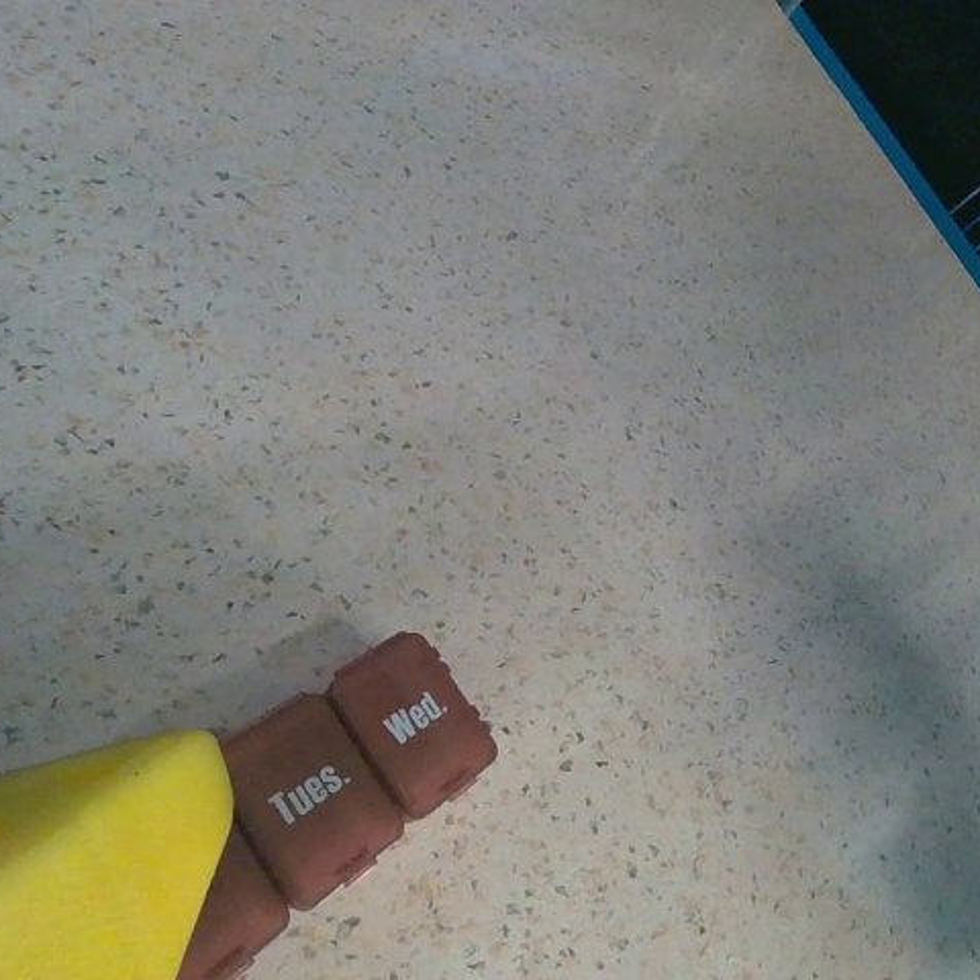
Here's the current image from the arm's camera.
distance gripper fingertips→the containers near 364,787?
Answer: 4.1 inches
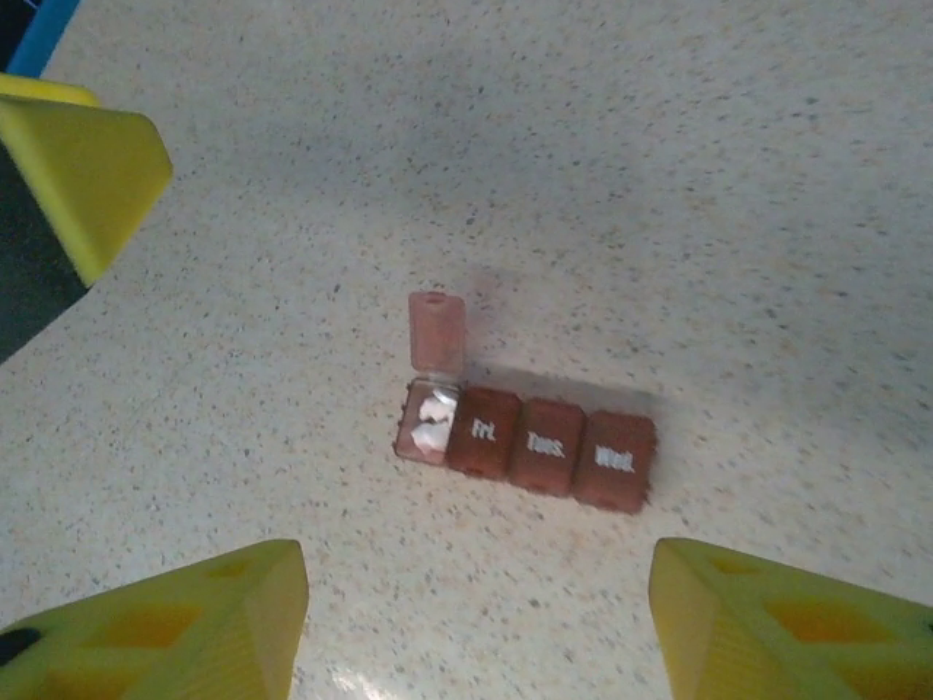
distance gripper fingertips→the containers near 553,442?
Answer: 5.9 inches
